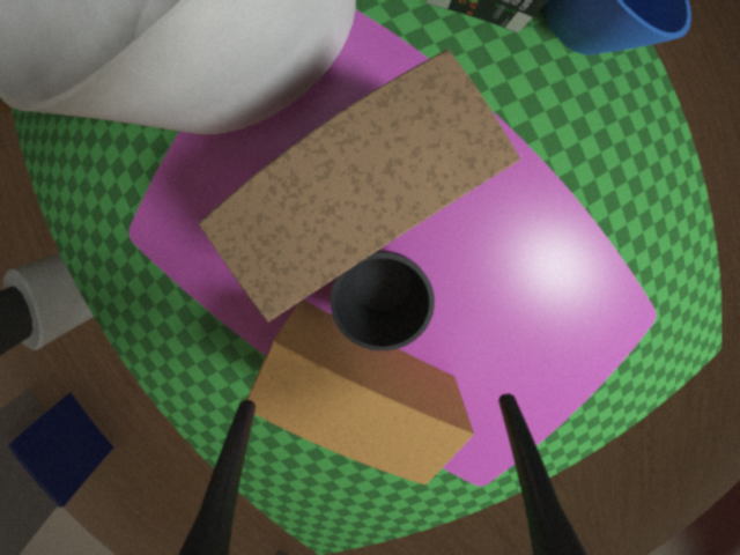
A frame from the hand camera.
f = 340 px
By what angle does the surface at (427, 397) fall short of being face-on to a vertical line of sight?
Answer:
90 deg
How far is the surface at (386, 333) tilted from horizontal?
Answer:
81 deg
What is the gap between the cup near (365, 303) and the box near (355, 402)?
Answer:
0.4in
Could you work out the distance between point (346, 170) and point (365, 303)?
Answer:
4.3in
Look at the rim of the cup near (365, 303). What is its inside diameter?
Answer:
1.8in
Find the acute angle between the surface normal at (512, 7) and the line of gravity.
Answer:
90 deg
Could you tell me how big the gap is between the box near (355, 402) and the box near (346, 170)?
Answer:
0.8in
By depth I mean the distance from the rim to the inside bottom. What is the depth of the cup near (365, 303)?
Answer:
1.4in
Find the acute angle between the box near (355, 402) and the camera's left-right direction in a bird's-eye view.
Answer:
29 deg
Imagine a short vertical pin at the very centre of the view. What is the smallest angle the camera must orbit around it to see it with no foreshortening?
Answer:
74 deg
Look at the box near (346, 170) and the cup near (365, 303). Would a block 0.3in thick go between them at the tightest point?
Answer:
no
